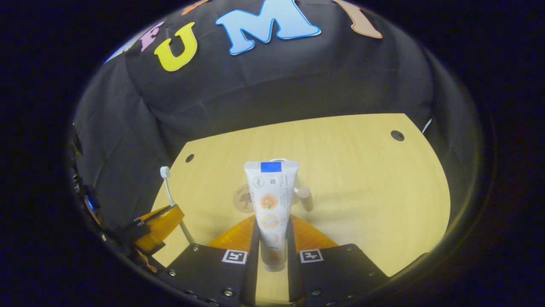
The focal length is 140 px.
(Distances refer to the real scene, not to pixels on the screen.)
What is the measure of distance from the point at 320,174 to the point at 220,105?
0.556 m

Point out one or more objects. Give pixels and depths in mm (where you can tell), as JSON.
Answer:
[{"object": "toothpaste", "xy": [271, 200], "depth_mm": 112}, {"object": "cup", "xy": [302, 197]}, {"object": "toothbrush", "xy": [165, 172]}]

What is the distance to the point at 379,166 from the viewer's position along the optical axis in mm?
281

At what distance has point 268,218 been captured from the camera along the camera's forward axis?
114 millimetres

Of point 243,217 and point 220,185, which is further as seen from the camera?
point 220,185

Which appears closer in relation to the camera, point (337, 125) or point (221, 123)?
point (337, 125)

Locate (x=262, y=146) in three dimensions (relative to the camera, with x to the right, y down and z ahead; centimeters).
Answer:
(-3.9, -4.9, 47.0)

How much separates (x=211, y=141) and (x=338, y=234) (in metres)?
0.643

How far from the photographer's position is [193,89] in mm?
503

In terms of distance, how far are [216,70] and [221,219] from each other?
627 mm

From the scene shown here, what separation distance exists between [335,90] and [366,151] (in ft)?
0.975

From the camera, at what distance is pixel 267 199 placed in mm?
112

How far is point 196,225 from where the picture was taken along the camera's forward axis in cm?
30.1

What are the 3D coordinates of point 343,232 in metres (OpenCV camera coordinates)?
(0.139, 0.166, 0.204)

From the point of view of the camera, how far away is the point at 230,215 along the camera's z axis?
30.4cm

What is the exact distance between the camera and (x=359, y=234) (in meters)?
0.188

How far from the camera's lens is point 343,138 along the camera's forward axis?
15.26 inches

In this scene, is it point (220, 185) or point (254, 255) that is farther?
point (220, 185)
